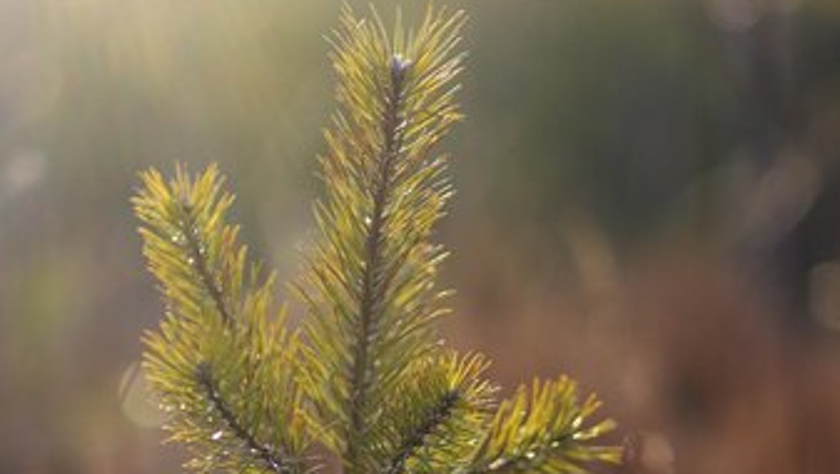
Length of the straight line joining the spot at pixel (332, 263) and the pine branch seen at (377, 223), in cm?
Around 2.0 cm, point to point.

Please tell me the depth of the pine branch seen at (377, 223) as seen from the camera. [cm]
The camera is 67.2 cm from the pine branch seen at (377, 223).

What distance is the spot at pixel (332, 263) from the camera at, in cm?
The camera is 68.1 cm from the spot at pixel (332, 263).

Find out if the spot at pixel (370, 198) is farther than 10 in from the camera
yes

